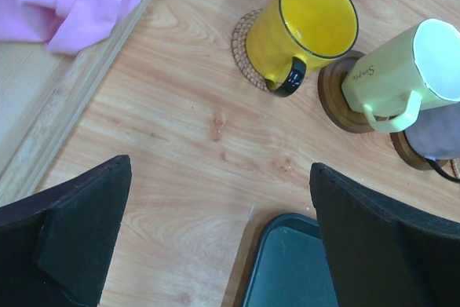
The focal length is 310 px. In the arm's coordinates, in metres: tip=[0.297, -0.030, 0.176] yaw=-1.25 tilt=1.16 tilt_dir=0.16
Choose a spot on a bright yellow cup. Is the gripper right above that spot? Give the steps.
Bright yellow cup: at (307, 27)
Where the gripper would land: (163, 188)
Error right in the picture ~ 0.145 m
Error up in the picture ~ 0.185 m
Picture right, in the arm's axes = (cos(yaw), sin(yaw)) = (cos(-1.25), sin(-1.25)) = (0.315, -0.949)
Picture up, in the arm's axes = (-sin(yaw), cos(yaw)) = (0.949, 0.315)
Move = error right * picture right + error up * picture up = 0.145 * (0.315, -0.949) + 0.185 * (0.949, 0.315) = (0.221, -0.079) m
Target = tip + move = (0.297, -0.030) + (0.221, -0.079) = (0.518, -0.109) m
Distance to move = sqrt(0.221**2 + (-0.079)**2) = 0.235 m
Lined up (within 0.02 m)? 0.235 >= 0.02, so no
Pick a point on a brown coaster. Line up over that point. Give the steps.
Brown coaster: at (241, 30)
Where the gripper would land: (163, 188)
Error right in the picture ~ 0.074 m
Error up in the picture ~ 0.183 m
Picture right, in the arm's axes = (cos(yaw), sin(yaw)) = (cos(-1.25), sin(-1.25)) = (0.315, -0.949)
Picture up, in the arm's axes = (-sin(yaw), cos(yaw)) = (0.949, 0.315)
Move = error right * picture right + error up * picture up = 0.074 * (0.315, -0.949) + 0.183 * (0.949, 0.315) = (0.197, -0.013) m
Target = tip + move = (0.297, -0.030) + (0.197, -0.013) = (0.494, -0.043) m
Distance to move = sqrt(0.197**2 + (-0.013)**2) = 0.197 m
Lined up before the move (within 0.02 m)? 0.197 >= 0.02, so no
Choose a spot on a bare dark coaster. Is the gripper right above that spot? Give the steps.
Bare dark coaster: at (352, 122)
Where the gripper would land: (163, 188)
Error right in the picture ~ 0.226 m
Error up in the picture ~ 0.089 m
Picture right, in the arm's axes = (cos(yaw), sin(yaw)) = (cos(-1.25), sin(-1.25)) = (0.315, -0.949)
Picture up, in the arm's axes = (-sin(yaw), cos(yaw)) = (0.949, 0.315)
Move = error right * picture right + error up * picture up = 0.226 * (0.315, -0.949) + 0.089 * (0.949, 0.315) = (0.156, -0.186) m
Target = tip + move = (0.297, -0.030) + (0.156, -0.186) = (0.453, -0.216) m
Distance to move = sqrt(0.156**2 + (-0.186)**2) = 0.243 m
Lined up (within 0.02 m)? 0.243 >= 0.02, so no
